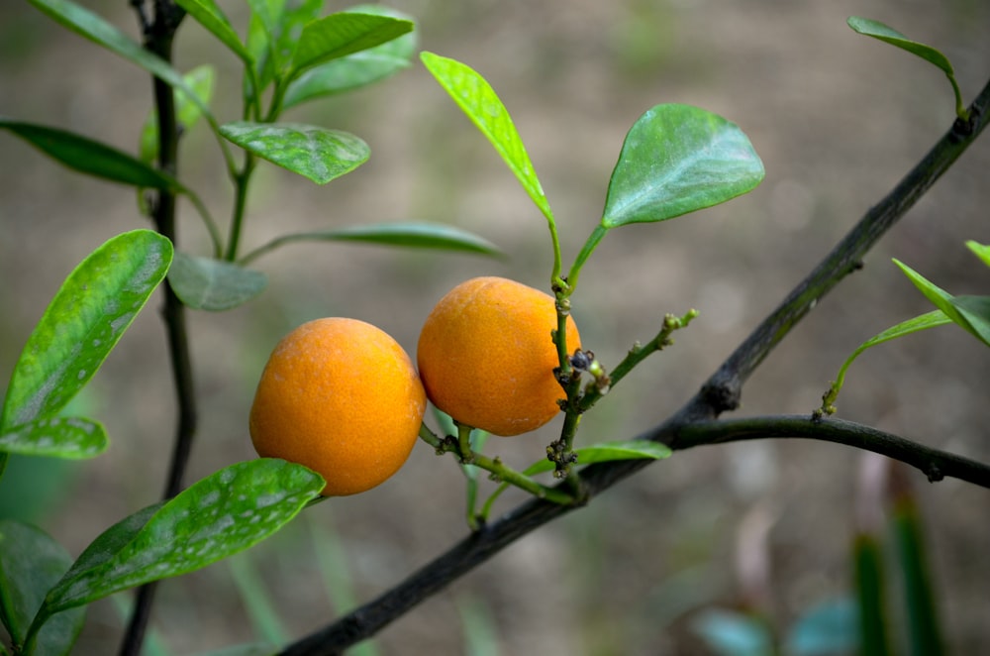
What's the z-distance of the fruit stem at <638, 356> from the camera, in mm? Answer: 276
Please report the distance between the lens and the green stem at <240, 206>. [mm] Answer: 369
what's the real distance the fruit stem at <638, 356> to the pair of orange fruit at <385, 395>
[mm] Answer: 53
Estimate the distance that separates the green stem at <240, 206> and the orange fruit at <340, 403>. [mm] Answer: 109
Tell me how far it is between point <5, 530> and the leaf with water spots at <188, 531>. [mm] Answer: 76
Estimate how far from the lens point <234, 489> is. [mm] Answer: 268
